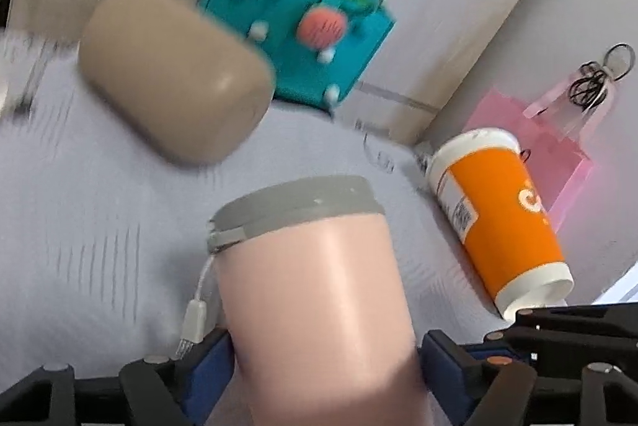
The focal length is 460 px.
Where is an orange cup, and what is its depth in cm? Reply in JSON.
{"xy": [478, 176], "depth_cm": 33.1}
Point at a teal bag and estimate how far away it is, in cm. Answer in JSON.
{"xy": [320, 24], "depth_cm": 63.9}
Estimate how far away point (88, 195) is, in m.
0.20
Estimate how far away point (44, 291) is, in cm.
15.9
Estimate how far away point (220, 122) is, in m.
0.23
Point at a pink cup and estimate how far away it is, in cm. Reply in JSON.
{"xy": [306, 268], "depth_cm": 13.0}
